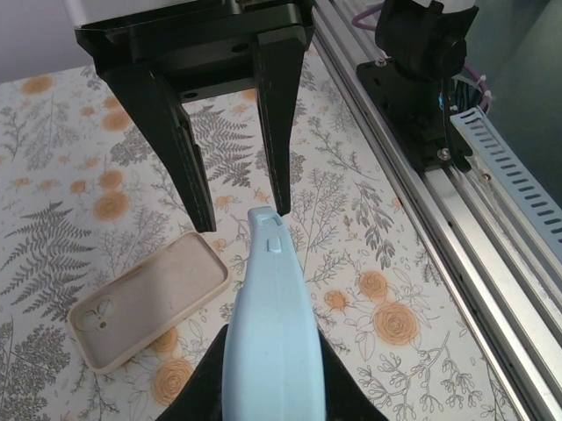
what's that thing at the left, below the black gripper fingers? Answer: It's a shallow beige rectangular tray-like item with rounded corners.
Depth-wise, which is further back, the metal rail at pixel 451,202 or the point at 34,110? Answer: the point at 34,110
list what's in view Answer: A black two-finger gripper, a pale blue fingertip piece, a shallow beige tray-like item, a floral-patterned surface, metal rails and part of another robot arm.
The empty beige phone case at pixel 148,298 to the metal rail at pixel 451,202, how far? Answer: roughly 13.1 in
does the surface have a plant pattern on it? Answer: Yes, ferns and flowers.
does the point at 461,260 exceed 30 in in distance from the camera
(Y/N) Answer: N
Which is nearer to the camera, would you say: the point at 517,168 or the empty beige phone case at pixel 148,298? Answer: the empty beige phone case at pixel 148,298
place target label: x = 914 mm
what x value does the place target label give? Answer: The label gives x as 914 mm.
